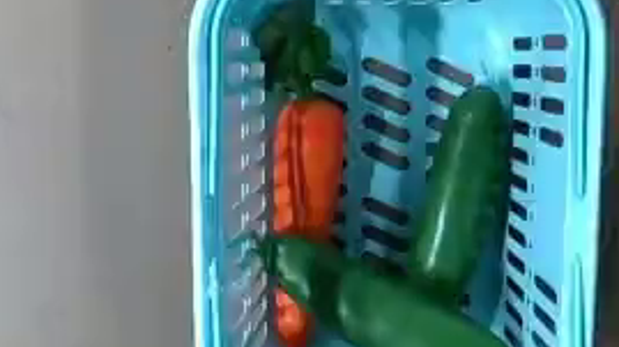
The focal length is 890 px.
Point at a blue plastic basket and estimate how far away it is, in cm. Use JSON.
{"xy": [424, 21], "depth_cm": 57.0}
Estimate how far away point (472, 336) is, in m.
0.517
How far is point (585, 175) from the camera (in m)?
0.439
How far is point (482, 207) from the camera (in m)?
0.540
